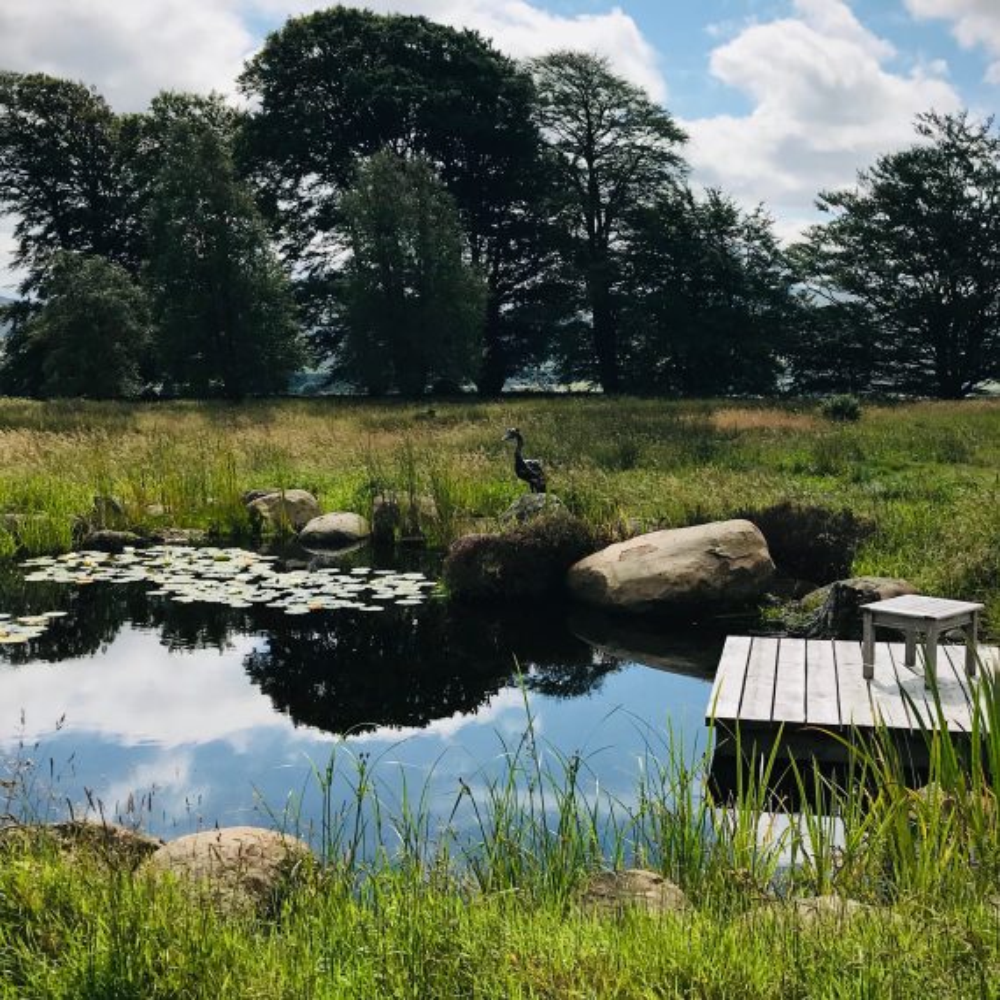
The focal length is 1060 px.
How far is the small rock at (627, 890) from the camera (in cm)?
344.9
